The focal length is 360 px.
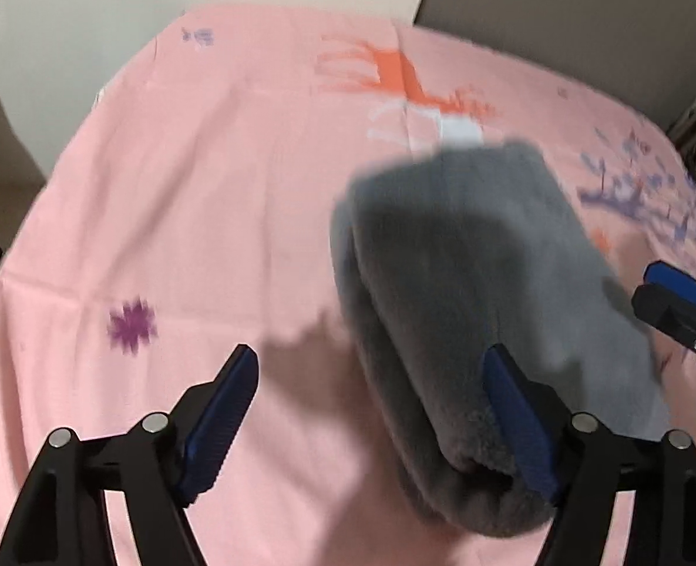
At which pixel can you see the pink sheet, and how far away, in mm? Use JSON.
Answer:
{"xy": [187, 178], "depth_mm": 255}

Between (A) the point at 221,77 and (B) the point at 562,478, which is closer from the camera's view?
(B) the point at 562,478

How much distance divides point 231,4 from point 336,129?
1.283 feet

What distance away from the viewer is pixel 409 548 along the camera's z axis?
0.16m

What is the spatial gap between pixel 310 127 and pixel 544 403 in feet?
0.99

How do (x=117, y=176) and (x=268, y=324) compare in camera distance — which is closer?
(x=268, y=324)

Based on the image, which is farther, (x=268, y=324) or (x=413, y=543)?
(x=268, y=324)

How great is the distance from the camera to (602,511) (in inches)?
1.66

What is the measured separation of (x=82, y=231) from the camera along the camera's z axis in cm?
21.4

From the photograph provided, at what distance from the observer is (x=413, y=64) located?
16.32 inches

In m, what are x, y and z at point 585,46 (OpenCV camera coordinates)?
(0.480, -0.475, 0.497)

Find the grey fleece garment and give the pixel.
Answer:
(486, 295)

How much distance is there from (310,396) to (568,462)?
15.4cm

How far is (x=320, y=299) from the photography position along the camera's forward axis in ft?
0.75

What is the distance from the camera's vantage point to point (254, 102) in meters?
0.31

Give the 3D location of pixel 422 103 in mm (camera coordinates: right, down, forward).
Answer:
(82, -200, 364)

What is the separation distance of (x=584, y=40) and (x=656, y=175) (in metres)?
0.31

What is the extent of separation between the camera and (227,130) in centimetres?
28.8

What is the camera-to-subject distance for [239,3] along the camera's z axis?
0.45 metres
